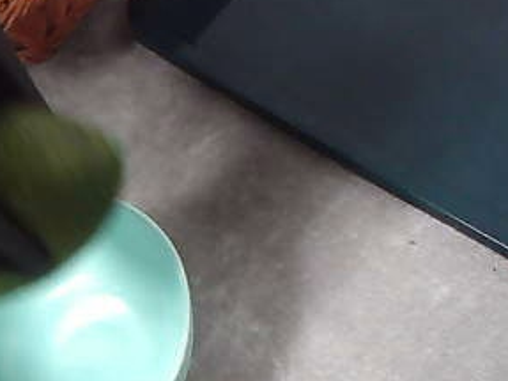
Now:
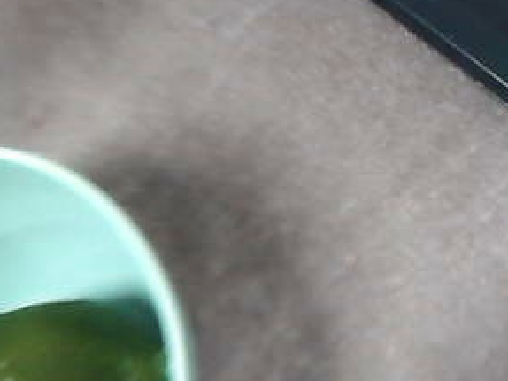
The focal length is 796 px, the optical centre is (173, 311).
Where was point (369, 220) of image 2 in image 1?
[289, 244]
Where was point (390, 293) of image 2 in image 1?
[304, 283]
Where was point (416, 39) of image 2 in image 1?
[307, 146]
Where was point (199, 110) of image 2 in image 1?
[182, 193]
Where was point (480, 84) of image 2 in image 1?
[345, 166]
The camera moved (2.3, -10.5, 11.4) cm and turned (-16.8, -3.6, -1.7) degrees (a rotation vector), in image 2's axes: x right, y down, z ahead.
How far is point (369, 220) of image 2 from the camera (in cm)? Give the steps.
Match in image 1: (289, 244)
Lens distortion: small
With the camera's turn undone = (289, 244) rotated by (16.8, 3.6, 1.7) degrees = (357, -2)
Shift in y = -2 − 220 = -222 px
Pixels from centre = -2 − 311 = -313 px
Depth = (focal length × move down − pixels from centre × move ahead) / shift = (796 × (-10.5) − (-313) × 11.4) / (-222) = (-8358 − (-3568.2)) / (-222) = -4789.8 / (-222) = 21.6 cm
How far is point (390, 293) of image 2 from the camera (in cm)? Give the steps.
Match in image 1: (304, 283)
Lens distortion: small
With the camera's turn undone = (304, 283) rotated by (16.8, 3.6, 1.7) degrees = (370, 43)
Shift in y = 43 − 293 = -250 px
Pixels from centre = 43 − 311 = -268 px
Depth = (focal length × move down − pixels from centre × move ahead) / shift = (796 × (-10.5) − (-268) × 11.4) / (-250) = (-8358 − (-3055.2)) / (-250) = -5302.8 / (-250) = 21.2 cm
